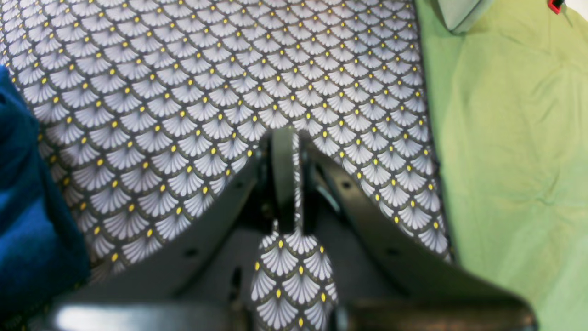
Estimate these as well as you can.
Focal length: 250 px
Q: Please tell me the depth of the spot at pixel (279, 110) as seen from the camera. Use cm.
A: 27.1 centimeters.
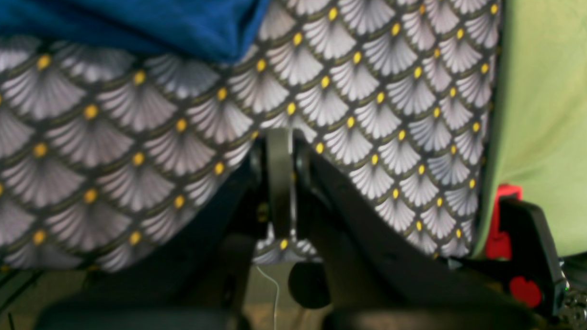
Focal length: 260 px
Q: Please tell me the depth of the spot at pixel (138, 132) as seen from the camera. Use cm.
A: 12.9 centimeters.
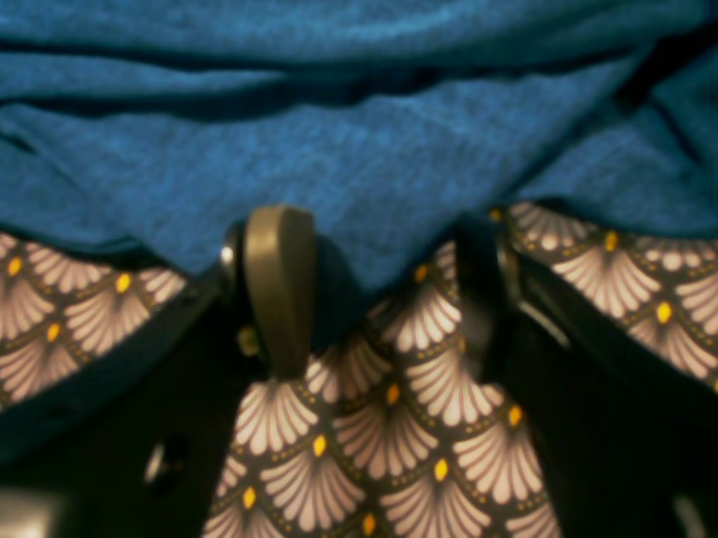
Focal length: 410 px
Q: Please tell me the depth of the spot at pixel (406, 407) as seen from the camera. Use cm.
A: 12.6 centimeters.
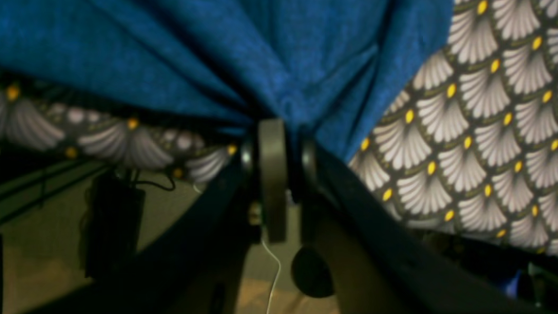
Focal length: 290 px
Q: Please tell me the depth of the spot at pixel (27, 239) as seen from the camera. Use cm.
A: 71.4 centimeters.
